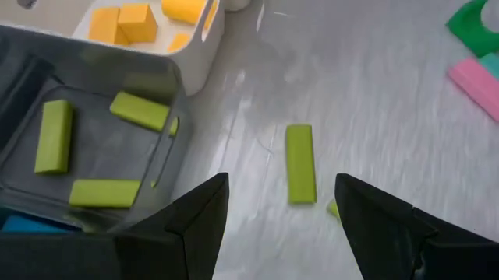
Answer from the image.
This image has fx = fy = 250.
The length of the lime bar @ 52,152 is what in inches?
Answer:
3.0 inches
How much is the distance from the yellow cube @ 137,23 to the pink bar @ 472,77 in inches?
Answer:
14.4 inches
